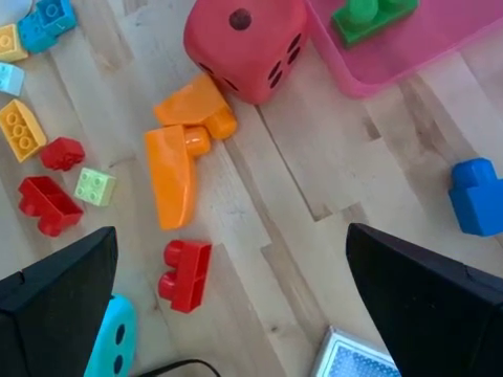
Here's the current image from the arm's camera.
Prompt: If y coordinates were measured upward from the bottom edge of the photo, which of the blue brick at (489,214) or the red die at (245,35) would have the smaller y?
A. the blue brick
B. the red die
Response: A

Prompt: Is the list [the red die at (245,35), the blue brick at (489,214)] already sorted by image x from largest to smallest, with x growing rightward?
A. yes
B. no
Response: B

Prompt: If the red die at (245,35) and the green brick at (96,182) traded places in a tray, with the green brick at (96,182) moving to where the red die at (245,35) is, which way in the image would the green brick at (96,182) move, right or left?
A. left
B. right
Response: B

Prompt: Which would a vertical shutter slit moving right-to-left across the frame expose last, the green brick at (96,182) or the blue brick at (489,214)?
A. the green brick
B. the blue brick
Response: A

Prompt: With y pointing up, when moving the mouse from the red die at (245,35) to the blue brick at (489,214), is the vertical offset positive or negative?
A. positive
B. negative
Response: B

